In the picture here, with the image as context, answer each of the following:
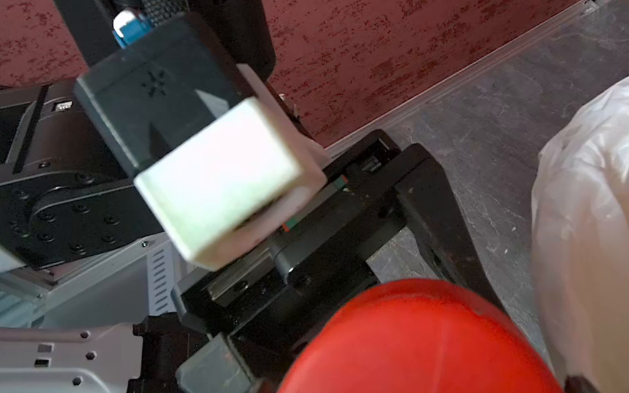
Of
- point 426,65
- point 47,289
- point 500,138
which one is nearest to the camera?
point 500,138

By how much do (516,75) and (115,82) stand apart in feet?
2.00

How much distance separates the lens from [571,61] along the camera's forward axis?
547 millimetres

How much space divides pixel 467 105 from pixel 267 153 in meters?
0.57

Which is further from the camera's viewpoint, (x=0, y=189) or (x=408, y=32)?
(x=408, y=32)

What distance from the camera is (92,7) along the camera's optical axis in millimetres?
169

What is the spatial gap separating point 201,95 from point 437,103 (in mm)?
579

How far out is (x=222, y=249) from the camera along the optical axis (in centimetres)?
9.6

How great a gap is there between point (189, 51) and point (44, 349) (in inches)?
13.97

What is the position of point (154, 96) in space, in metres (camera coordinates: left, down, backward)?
(0.032, -0.020, -0.097)

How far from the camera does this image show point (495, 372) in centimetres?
7.5

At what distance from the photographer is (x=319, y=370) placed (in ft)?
0.28

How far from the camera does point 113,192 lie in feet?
0.68

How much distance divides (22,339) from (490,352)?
1.280 ft

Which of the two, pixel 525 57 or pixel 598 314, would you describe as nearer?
pixel 598 314

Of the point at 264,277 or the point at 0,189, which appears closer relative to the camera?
the point at 264,277

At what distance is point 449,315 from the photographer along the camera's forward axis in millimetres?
80

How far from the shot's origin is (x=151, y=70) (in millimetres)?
98

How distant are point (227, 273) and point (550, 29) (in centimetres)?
70.5

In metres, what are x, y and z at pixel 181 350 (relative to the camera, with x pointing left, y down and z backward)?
(0.114, 0.130, -0.434)

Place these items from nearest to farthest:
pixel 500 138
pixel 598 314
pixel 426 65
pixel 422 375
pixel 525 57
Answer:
1. pixel 422 375
2. pixel 598 314
3. pixel 500 138
4. pixel 525 57
5. pixel 426 65

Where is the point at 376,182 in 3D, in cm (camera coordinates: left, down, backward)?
(-2.4, -0.5, -15.8)

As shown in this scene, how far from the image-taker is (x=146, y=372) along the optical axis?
410mm
